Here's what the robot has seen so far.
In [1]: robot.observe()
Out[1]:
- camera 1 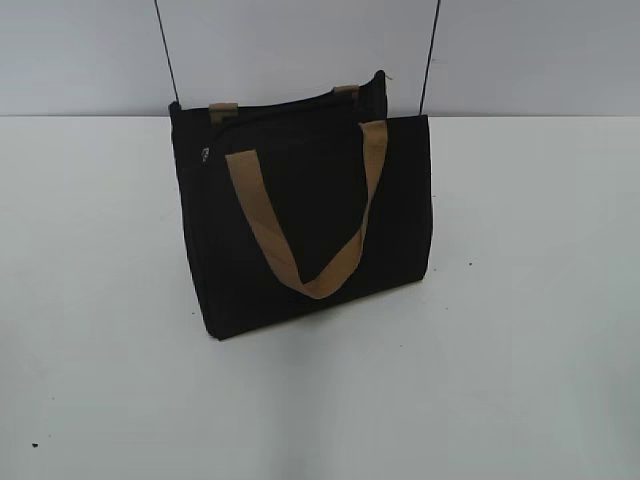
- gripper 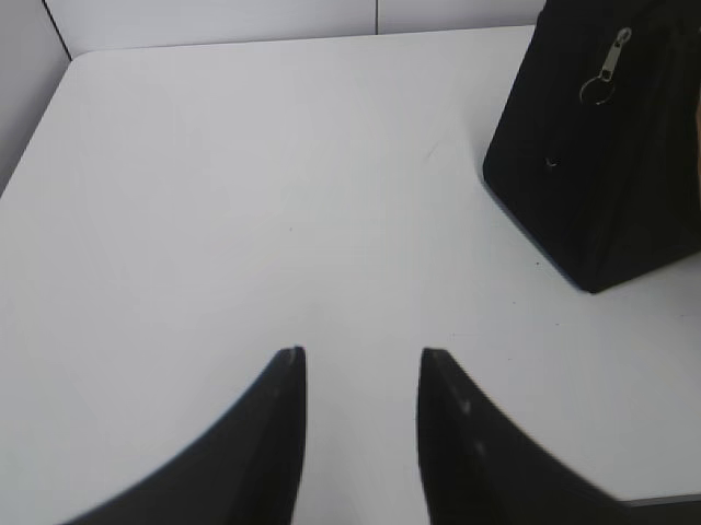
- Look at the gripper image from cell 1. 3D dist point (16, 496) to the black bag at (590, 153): 0.431 m.
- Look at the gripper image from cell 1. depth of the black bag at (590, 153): 0.373 m.
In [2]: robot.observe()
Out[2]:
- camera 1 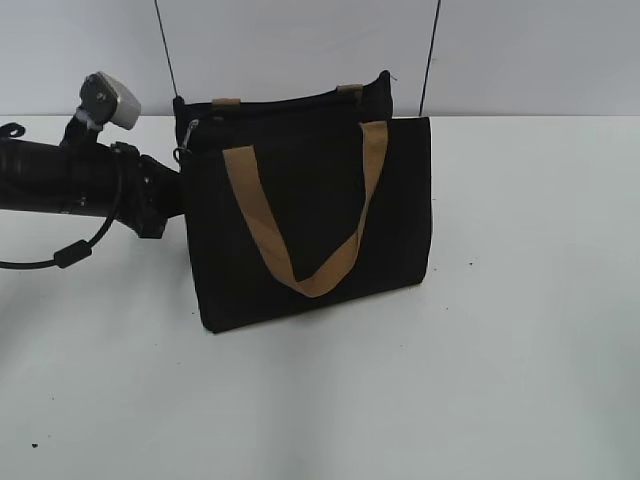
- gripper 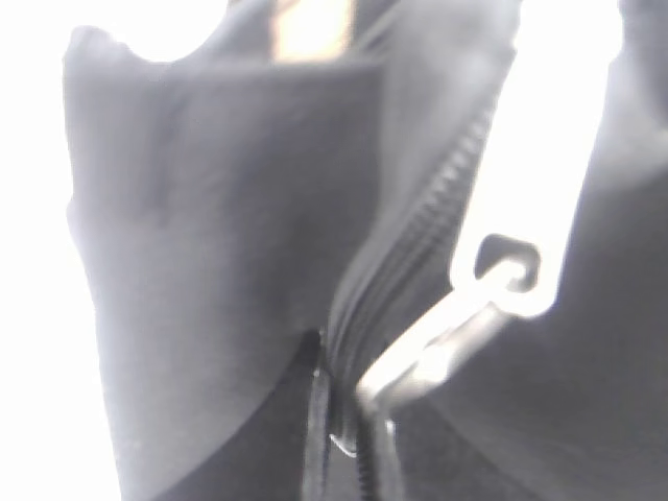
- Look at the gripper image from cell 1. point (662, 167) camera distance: 0.348 m.
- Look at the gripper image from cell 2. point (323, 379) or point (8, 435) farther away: Point (8, 435).
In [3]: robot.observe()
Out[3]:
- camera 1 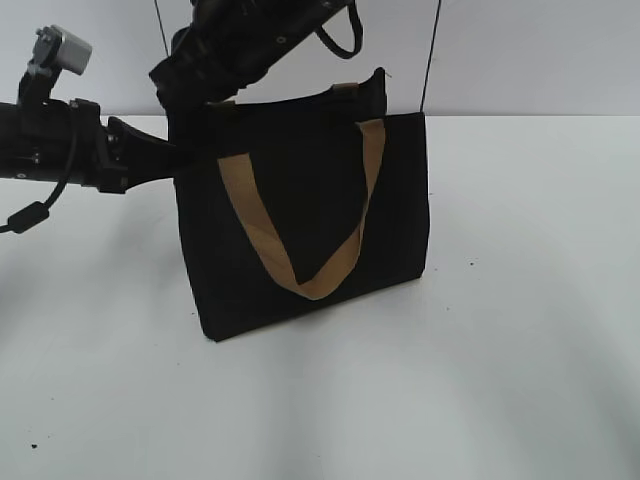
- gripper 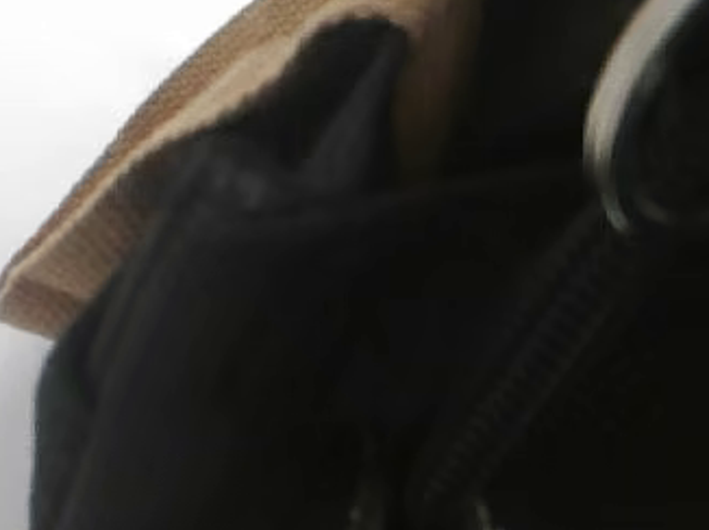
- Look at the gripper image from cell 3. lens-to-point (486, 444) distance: 0.098 m.
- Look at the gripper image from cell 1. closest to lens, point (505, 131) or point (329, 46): Point (505, 131).
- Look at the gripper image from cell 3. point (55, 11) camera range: 0.356 m.
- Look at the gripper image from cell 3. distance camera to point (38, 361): 0.278 m.
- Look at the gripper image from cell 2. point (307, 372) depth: 0.096 m.
